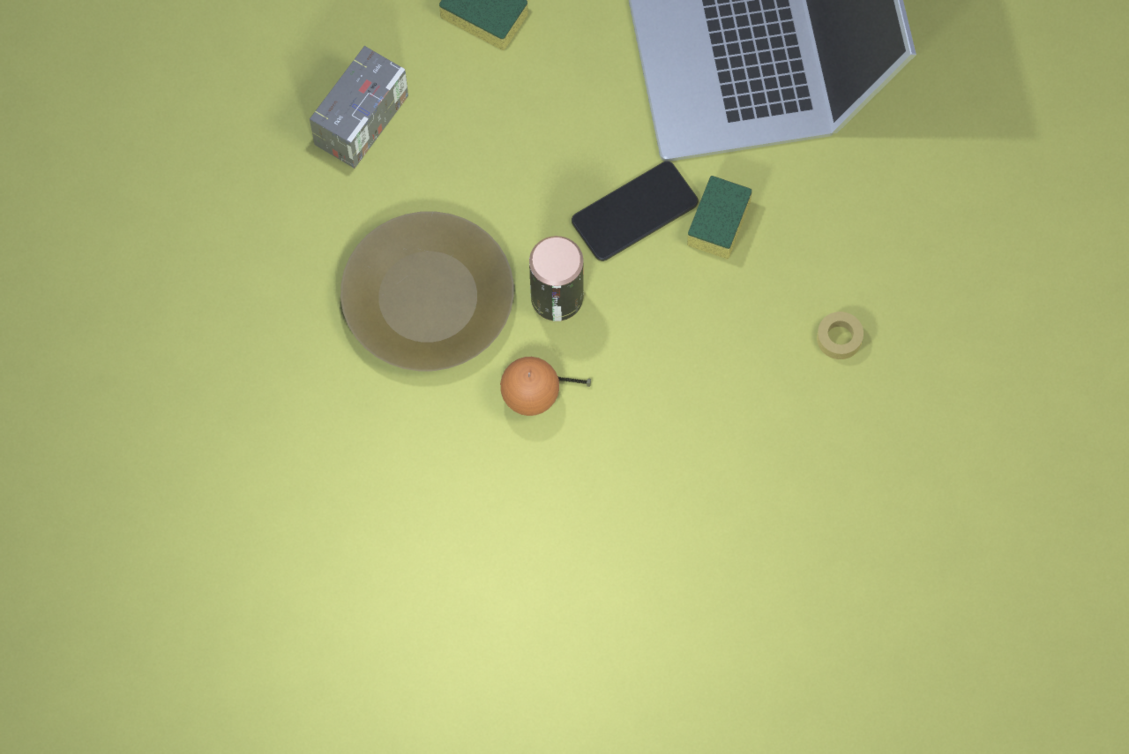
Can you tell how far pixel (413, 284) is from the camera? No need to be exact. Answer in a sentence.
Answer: Seen from the camera, pixel (413, 284) lies at a depth of 3.5m.
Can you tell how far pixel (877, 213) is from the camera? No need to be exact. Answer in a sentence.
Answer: Seen from the camera, pixel (877, 213) lies at a depth of 3.6m.
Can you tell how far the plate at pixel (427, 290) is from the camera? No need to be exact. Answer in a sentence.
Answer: Seen from the camera, the plate at pixel (427, 290) lies at a depth of 3.5m.
